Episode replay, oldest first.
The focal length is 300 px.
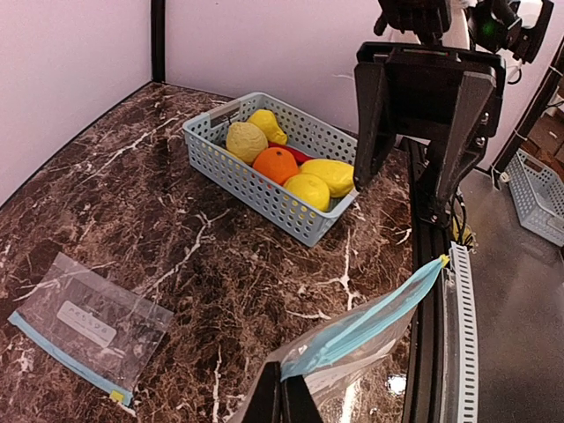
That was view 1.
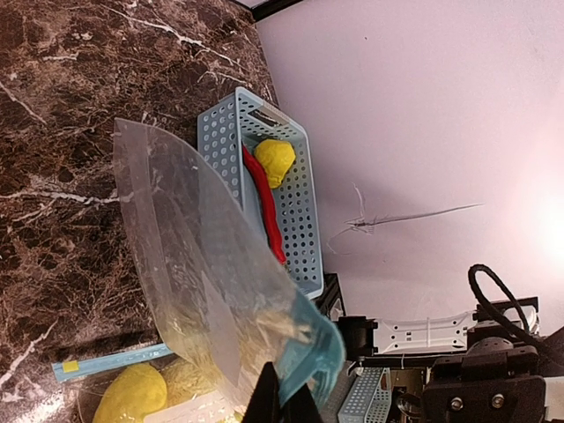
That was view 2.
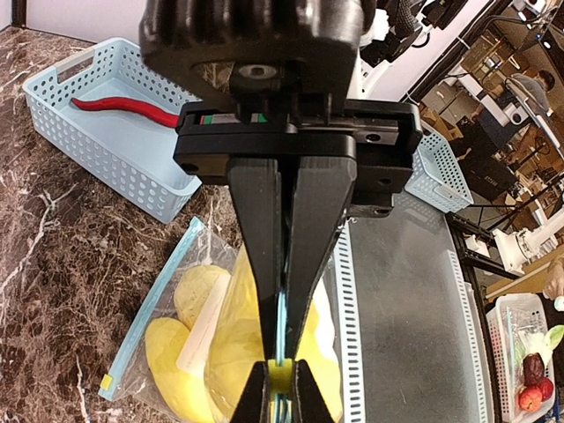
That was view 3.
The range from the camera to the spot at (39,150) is 334 millimetres.
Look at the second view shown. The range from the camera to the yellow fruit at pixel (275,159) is 498 millimetres.
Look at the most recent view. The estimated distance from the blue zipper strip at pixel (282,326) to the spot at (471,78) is 763 millimetres.
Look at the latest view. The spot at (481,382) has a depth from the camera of 478 millimetres.
